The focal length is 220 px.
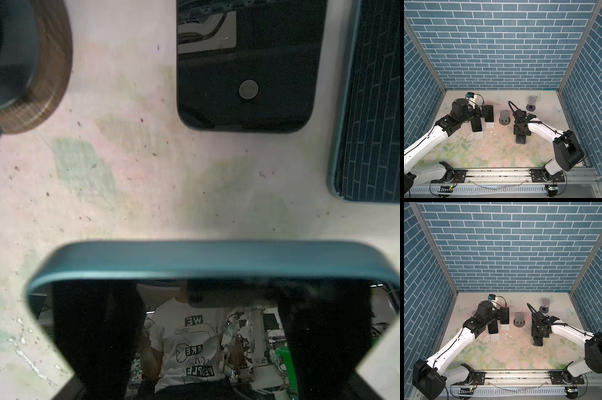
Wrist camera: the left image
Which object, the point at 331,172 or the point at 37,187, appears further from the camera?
the point at 37,187

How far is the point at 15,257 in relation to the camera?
0.527 ft

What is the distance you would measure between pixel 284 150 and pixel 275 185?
2.0cm

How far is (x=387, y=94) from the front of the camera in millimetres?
113

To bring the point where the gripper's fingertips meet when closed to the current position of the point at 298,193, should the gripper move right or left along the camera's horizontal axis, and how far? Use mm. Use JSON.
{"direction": "right", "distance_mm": 55}

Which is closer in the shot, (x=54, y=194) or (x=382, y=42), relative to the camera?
(x=382, y=42)

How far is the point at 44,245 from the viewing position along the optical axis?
156mm

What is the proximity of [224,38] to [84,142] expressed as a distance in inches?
3.79

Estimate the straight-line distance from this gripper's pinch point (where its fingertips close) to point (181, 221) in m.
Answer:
0.066

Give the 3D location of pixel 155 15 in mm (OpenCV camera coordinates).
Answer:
(-23, -90, 122)

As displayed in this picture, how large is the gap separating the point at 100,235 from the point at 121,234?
0.050 ft

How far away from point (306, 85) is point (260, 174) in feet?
0.158

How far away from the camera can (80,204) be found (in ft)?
0.485

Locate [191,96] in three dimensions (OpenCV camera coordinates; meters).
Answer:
(-0.004, -0.052, 0.123)

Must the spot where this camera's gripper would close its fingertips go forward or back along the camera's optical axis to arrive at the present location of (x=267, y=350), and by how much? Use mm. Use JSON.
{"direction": "back", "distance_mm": 20}

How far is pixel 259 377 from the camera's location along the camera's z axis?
0.070 m

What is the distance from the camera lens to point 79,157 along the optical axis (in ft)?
0.465

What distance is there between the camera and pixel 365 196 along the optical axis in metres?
0.124

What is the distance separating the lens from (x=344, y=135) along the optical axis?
4.70 inches

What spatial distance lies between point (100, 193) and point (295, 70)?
0.129 m

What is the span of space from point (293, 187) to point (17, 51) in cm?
16.4

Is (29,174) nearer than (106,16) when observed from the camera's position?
No

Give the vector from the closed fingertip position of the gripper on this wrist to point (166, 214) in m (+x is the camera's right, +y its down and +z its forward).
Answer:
(-0.025, -0.045, 0.050)

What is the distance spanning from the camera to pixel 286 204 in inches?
5.27

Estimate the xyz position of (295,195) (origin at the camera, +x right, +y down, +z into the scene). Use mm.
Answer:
(57, -2, 132)
